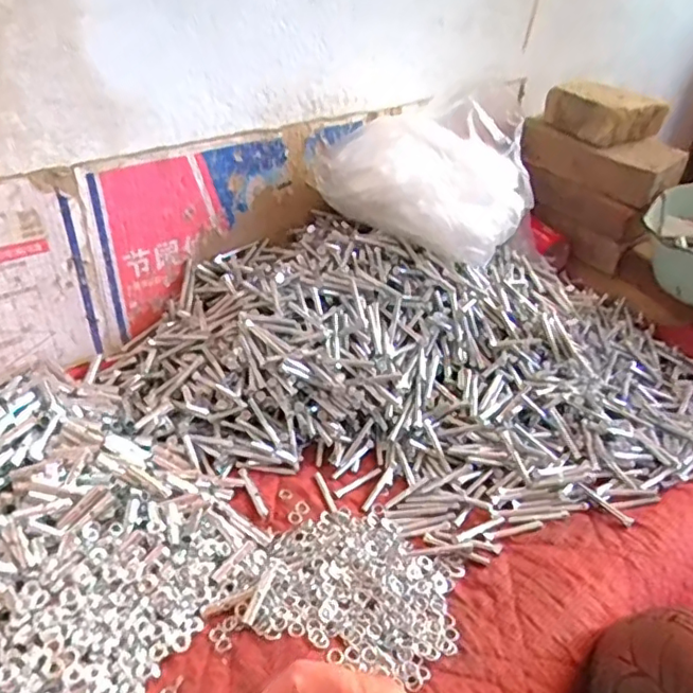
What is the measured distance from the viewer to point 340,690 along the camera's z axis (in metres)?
0.301

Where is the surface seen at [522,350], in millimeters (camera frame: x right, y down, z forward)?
(190, 4, 660)

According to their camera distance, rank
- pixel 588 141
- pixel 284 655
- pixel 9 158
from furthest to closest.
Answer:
pixel 588 141 → pixel 9 158 → pixel 284 655

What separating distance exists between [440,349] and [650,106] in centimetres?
46.0

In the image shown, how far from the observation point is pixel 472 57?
2.652ft

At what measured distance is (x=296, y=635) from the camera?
0.449 metres

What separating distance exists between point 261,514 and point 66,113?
39.5cm

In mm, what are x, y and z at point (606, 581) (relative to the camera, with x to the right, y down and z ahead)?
(213, 192, 502)

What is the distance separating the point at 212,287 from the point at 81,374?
16.4 cm

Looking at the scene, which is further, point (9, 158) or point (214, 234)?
point (214, 234)

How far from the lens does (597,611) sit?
0.479 metres

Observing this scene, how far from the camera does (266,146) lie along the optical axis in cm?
67.9

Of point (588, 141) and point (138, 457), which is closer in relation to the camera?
point (138, 457)

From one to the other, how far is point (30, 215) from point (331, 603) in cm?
42.4

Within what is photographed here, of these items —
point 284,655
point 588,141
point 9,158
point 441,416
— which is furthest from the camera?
point 588,141

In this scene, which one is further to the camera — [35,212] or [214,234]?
[214,234]

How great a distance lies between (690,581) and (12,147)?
69.0 centimetres

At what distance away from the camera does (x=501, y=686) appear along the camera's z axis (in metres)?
0.431

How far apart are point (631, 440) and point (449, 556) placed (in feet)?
0.792

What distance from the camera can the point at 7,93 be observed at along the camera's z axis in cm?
50.7

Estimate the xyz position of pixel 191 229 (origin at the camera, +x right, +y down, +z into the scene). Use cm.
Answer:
(-16.8, -12.7, 66.5)

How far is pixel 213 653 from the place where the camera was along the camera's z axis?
17.40 inches

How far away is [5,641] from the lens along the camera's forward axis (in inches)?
16.64
